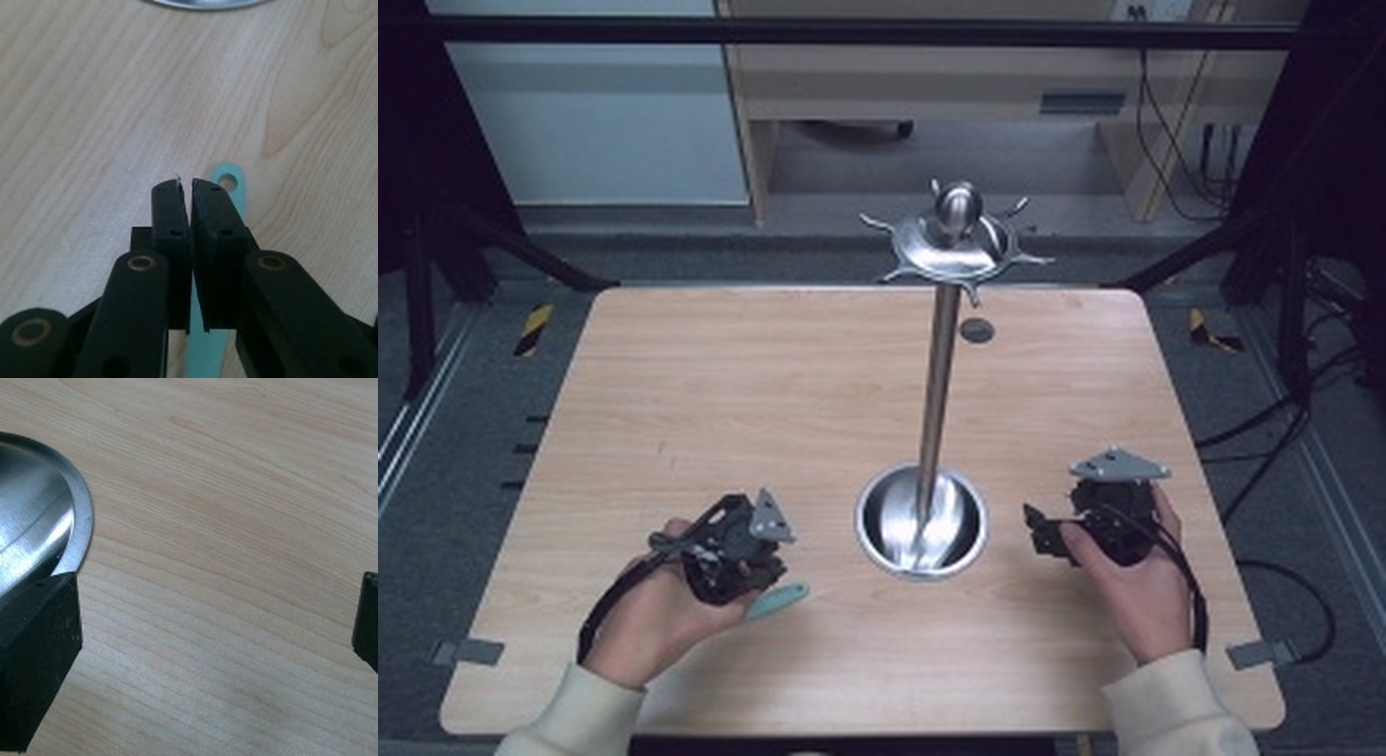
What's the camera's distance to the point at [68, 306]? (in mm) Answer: 138 mm
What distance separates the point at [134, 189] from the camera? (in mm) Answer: 145 mm
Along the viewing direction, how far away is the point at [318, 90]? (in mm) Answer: 153 mm
